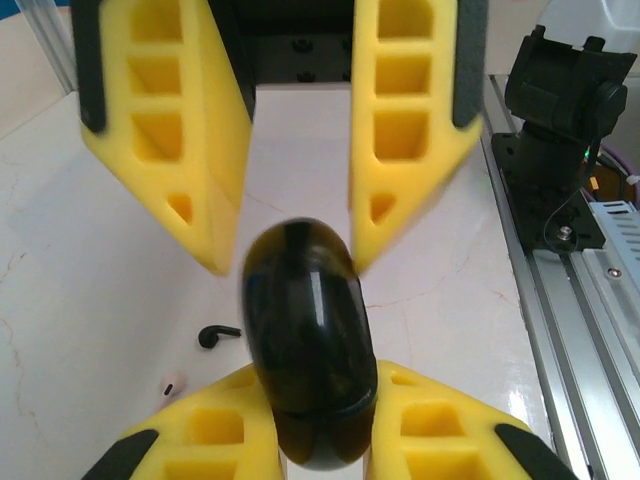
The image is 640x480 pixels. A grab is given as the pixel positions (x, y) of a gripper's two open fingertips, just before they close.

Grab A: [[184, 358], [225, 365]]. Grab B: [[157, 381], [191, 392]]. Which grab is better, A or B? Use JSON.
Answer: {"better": "B", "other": "misses"}

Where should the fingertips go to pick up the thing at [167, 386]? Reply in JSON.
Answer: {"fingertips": [[154, 382], [196, 389]]}

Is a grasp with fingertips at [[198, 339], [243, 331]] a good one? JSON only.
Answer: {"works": false, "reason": "slips"}

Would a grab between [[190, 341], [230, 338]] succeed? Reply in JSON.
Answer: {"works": false, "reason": "finger_hits_object"}

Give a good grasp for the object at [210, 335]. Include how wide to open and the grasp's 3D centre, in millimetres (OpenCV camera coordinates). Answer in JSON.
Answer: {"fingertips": [[213, 319], [225, 352]], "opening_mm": 34, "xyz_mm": [-80, 77, 310]}

